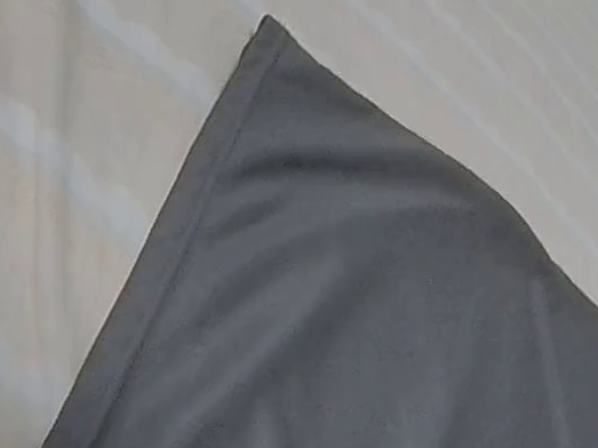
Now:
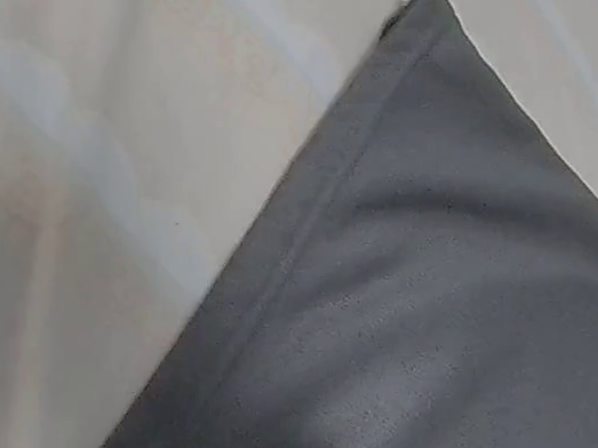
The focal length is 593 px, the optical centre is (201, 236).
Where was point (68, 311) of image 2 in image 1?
[58, 255]
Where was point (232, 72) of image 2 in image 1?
[139, 97]
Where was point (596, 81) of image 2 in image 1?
[429, 65]
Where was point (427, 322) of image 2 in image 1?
[311, 244]
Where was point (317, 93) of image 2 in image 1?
[200, 103]
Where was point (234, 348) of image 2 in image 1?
[173, 268]
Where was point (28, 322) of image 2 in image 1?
[34, 264]
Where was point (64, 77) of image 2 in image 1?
[31, 112]
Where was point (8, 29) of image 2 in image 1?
out of view
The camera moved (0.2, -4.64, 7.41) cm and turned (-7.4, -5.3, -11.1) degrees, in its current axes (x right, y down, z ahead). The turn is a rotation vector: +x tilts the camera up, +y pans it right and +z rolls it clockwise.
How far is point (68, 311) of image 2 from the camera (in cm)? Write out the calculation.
Same point in image 1: (58, 255)
Lens distortion: small
Without the rotation = (58, 255) rotated by (7.4, 5.3, 11.1) degrees = (120, 157)
Shift in y = 157 - 311 = -154 px
Pixels from centre = 157 - 236 = -79 px
Depth = (focal length · move down - pixels from centre · move ahead) / shift = (593 · (-4.64) - (-79) · 7.41) / (-154) = (-2751.52 - (-585.39)) / (-154) = -2166.13 / (-154) = 14.1 cm
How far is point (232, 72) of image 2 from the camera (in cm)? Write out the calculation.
Same point in image 1: (139, 97)
Lens distortion: small
Without the rotation = (139, 97) rotated by (7.4, 5.3, 11.1) degrees = (229, 10)
Shift in y = 10 - 72 = -62 px
Pixels from centre = 10 - 236 = -226 px
Depth = (focal length · move down - pixels from centre · move ahead) / shift = (593 · (-4.64) - (-226) · 7.41) / (-62) = (-2751.52 - (-1674.66)) / (-62) = -1076.86 / (-62) = 17.4 cm
